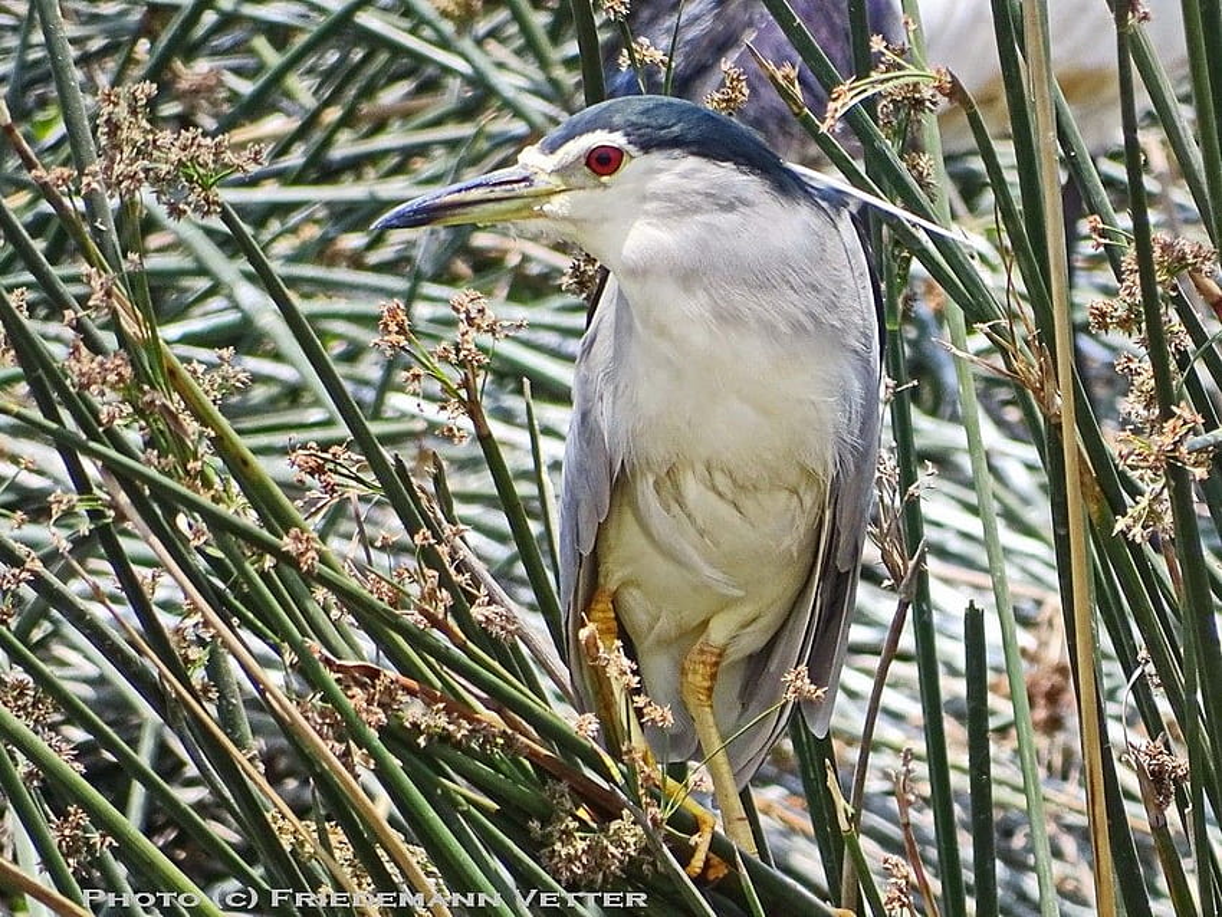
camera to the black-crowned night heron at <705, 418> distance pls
112.8 cm
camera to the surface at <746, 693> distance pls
129.6 cm
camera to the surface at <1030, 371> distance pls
85.8 cm
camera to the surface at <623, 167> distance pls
108.8 cm
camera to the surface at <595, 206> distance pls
108.7 cm
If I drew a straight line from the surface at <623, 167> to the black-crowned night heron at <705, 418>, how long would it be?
11.3 cm
